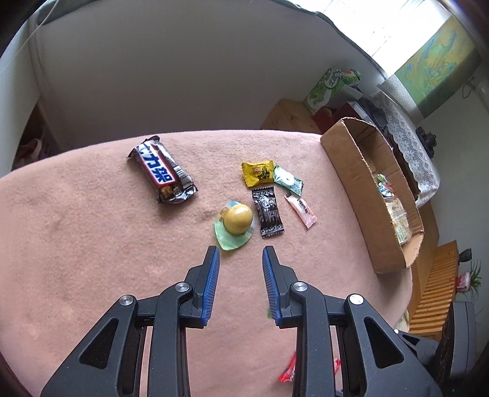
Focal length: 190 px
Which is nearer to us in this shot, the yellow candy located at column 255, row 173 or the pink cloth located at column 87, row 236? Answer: The pink cloth
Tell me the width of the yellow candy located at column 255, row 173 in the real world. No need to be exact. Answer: 1 inch
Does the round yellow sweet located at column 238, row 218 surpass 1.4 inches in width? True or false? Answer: False
